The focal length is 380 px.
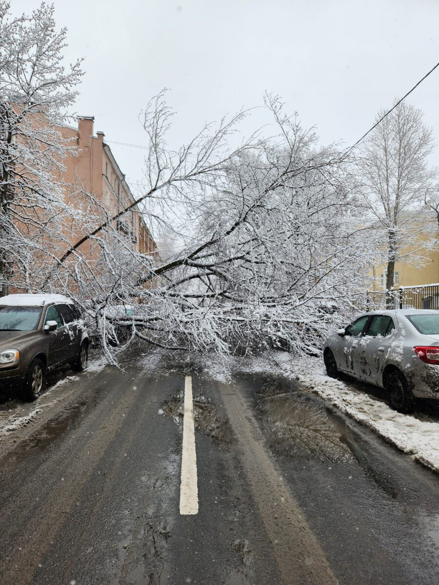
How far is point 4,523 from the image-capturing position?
9.34 ft

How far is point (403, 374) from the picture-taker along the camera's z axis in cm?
545

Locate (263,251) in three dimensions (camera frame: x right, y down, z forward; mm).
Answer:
(1152, -1075, 10094)

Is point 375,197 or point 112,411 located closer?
point 112,411

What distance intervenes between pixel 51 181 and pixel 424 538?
13067mm

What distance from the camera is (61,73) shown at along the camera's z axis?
12250 mm

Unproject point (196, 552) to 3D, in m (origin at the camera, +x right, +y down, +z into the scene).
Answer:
(-0.15, 1.69, 2.49)

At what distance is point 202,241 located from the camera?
1095cm

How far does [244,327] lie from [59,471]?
252 inches

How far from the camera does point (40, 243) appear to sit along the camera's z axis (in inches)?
507

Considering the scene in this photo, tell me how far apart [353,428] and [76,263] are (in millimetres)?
8256

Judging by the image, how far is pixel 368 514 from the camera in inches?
117

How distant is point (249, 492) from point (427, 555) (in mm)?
1380

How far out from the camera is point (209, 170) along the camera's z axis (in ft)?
35.5

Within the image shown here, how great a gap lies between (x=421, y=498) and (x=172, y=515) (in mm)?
2080

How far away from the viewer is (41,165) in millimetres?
12523

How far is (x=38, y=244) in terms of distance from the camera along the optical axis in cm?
1140

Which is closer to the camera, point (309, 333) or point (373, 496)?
point (373, 496)

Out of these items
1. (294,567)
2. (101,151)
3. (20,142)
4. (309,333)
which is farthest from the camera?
(101,151)

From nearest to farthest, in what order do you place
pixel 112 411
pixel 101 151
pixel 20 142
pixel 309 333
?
pixel 112 411 < pixel 309 333 < pixel 20 142 < pixel 101 151

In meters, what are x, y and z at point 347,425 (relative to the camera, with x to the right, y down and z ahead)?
(1.71, 1.78, 5.10)

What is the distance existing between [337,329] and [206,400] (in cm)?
435

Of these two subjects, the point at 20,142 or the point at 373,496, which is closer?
the point at 373,496
